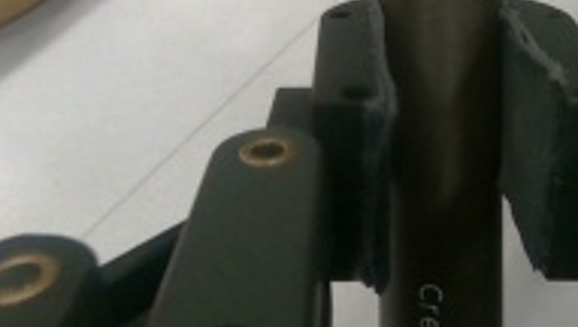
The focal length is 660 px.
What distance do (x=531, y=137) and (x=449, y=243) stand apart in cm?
2.0

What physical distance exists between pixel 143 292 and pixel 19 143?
0.573ft

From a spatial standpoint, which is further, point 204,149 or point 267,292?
point 204,149

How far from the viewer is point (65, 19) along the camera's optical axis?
10.41 inches

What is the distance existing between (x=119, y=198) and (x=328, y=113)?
152mm

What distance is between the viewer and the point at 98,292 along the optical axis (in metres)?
0.069

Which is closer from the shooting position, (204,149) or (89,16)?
(204,149)

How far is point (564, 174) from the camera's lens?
80 mm

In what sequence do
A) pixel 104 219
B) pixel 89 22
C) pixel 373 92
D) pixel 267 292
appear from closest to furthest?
pixel 267 292 → pixel 373 92 → pixel 104 219 → pixel 89 22

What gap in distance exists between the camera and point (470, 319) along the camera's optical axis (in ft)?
0.311

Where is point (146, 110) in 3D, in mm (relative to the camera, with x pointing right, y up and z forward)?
(-48, 19, 239)

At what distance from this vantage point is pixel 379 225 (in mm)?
86

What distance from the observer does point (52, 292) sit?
0.065 metres

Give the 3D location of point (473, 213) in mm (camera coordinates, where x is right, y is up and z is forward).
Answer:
(28, -7, 96)

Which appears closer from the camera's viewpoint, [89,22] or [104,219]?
[104,219]

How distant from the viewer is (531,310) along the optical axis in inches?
7.42

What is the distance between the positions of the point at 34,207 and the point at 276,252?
17.6 cm

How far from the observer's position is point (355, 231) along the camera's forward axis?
8.5 centimetres

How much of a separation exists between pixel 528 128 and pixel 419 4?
2.4 centimetres

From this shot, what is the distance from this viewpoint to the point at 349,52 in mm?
92

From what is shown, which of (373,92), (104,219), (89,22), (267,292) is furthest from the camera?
(89,22)

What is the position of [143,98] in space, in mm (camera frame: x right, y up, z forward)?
(-50, 23, 241)
